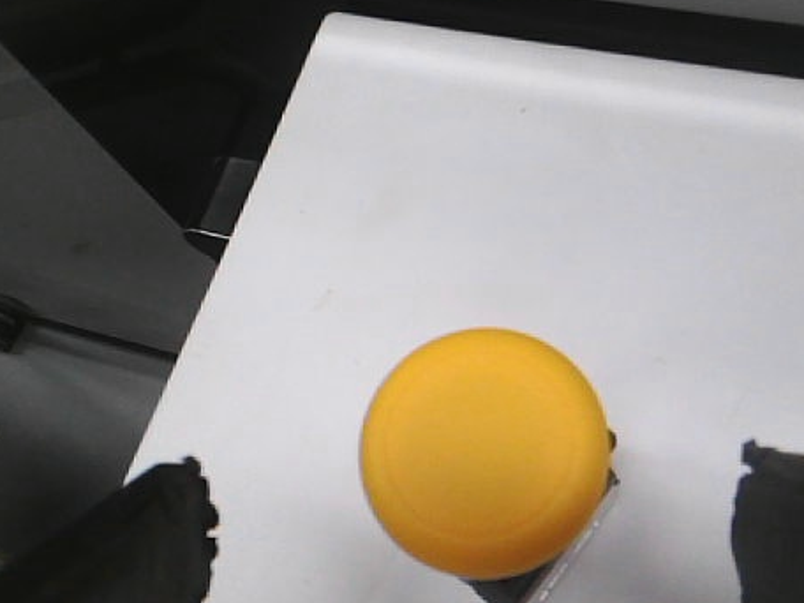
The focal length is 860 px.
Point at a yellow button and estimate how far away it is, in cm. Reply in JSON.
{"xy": [487, 443], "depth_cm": 12.9}
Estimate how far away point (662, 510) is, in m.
0.20
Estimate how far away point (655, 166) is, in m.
0.23
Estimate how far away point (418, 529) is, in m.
0.13
